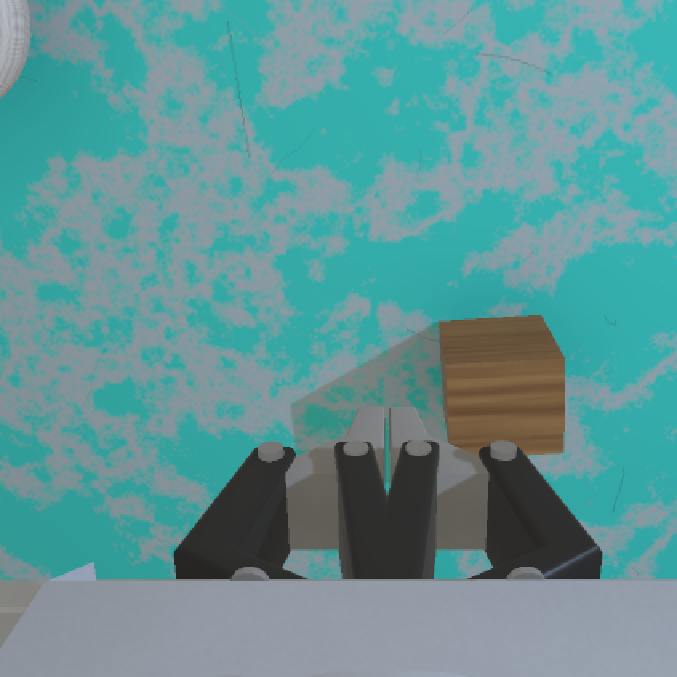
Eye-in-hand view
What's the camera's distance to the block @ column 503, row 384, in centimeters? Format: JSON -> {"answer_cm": 24.7}
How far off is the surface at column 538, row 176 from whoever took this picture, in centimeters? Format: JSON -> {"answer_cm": 26.2}
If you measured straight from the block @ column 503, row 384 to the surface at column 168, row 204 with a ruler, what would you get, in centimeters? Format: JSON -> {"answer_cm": 14.0}
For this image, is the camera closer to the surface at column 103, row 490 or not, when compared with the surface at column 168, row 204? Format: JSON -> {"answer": false}
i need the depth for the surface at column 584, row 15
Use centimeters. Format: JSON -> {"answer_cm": 24.1}
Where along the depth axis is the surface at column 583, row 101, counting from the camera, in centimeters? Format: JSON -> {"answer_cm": 25.1}
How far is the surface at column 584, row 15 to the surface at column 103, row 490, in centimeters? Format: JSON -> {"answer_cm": 26.8}
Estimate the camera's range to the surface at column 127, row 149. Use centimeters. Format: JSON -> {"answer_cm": 27.0}
